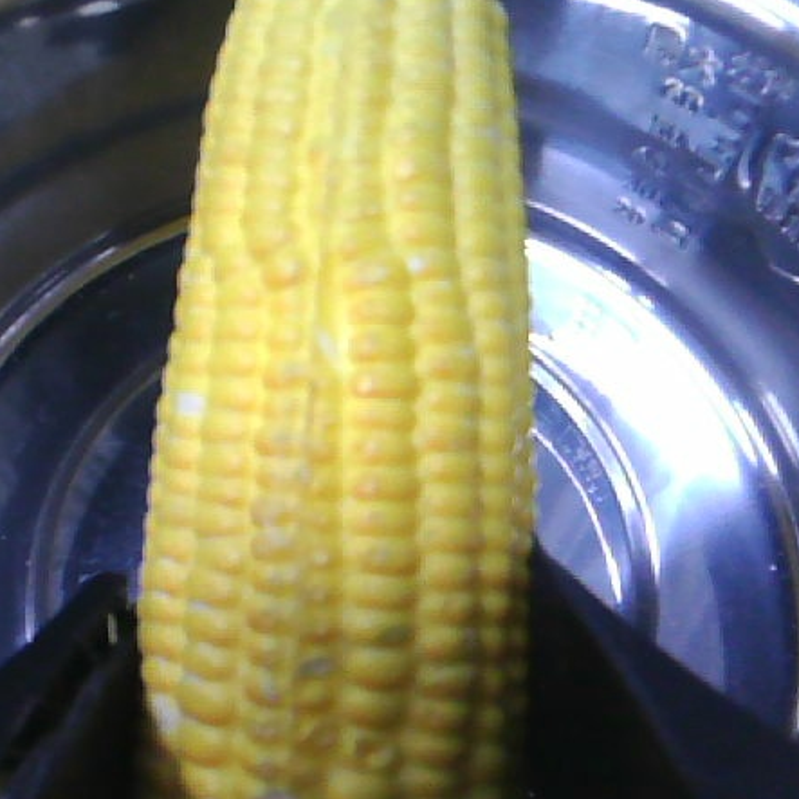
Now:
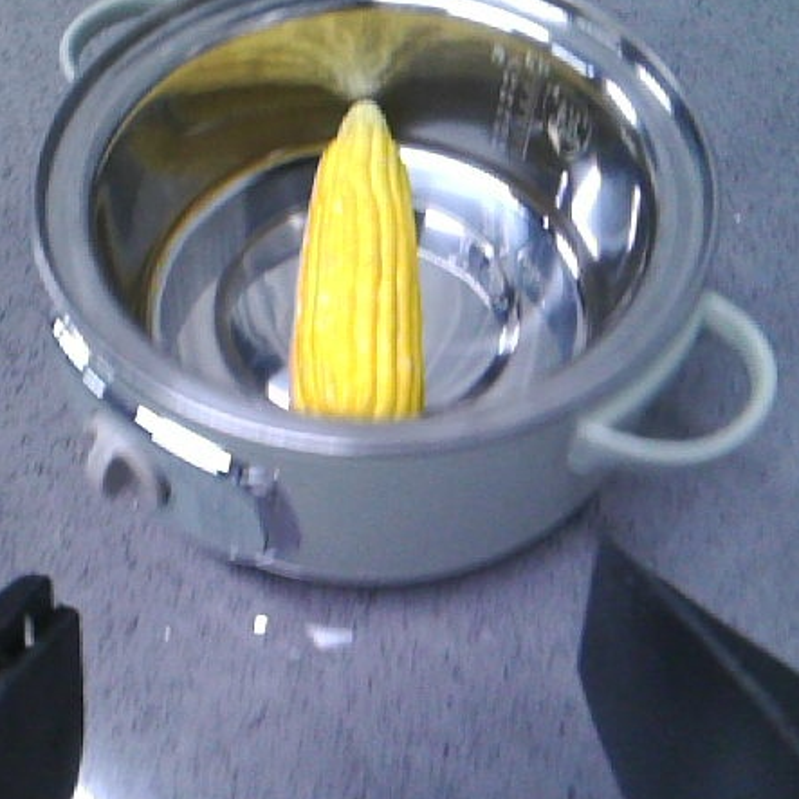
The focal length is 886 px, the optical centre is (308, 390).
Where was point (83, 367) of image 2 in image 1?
out of view
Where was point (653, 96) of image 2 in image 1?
out of view
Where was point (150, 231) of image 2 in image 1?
out of view
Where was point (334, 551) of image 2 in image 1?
out of view
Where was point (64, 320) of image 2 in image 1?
out of view
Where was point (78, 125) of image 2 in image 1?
out of view
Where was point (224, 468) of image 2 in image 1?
out of view
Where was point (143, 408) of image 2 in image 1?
out of view
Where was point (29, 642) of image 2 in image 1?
on the gripper
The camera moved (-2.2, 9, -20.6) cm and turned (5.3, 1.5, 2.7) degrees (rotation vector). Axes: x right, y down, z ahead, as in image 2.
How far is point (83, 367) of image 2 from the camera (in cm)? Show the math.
In image 1: out of view, so can't triangulate
Estimated depth ~ 29.2 cm
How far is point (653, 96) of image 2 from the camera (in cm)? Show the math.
In image 1: out of view, so can't triangulate
Estimated depth ~ 32.4 cm
